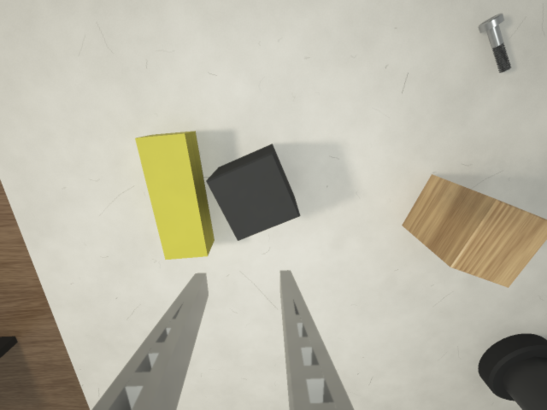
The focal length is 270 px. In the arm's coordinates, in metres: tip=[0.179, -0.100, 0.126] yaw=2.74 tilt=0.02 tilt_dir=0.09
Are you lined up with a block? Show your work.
Block: at (254, 193)
Going straight down, the gripper lands at: (256, 199)
Offset right in the picture ~ -0.001 m
Offset up in the picture ~ 0.005 m
Picture right, in the arm's axes = (cos(yaw), sin(yaw)) = (cos(2.74), sin(2.74)) = (-0.920, 0.391)
Picture up, in the arm's axes = (-sin(yaw), cos(yaw)) = (-0.391, -0.920)
Move = offset right * picture right + offset up * picture up = -0.001 * (-0.920, 0.391) + 0.005 * (-0.391, -0.920) = (-0.001, -0.005) m
Target = tip + move = (0.179, -0.100) + (-0.001, -0.005) = (0.178, -0.105) m
Length of the move = sqrt((-0.001)**2 + (-0.005)**2) = 0.005 m
Lined up (within 0.02 m)? 0.005 < 0.02, so yes
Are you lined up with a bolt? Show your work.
Bolt: at (497, 41)
Going straight down, the gripper lands at: (256, 199)
Offset right in the picture ~ 0.190 m
Offset up in the picture ~ 0.111 m
Picture right, in the arm's axes = (cos(yaw), sin(yaw)) = (cos(2.74), sin(2.74)) = (-0.920, 0.391)
Picture up, in the arm's axes = (-sin(yaw), cos(yaw)) = (-0.391, -0.920)
Move = offset right * picture right + offset up * picture up = 0.190 * (-0.920, 0.391) + 0.111 * (-0.391, -0.920) = (-0.218, -0.028) m
Target = tip + move = (0.179, -0.100) + (-0.218, -0.028) = (-0.039, -0.128) m
Length of the move = sqrt((-0.218)**2 + (-0.028)**2) = 0.220 m
Lined up (within 0.02 m)? 0.220 >= 0.02, so no
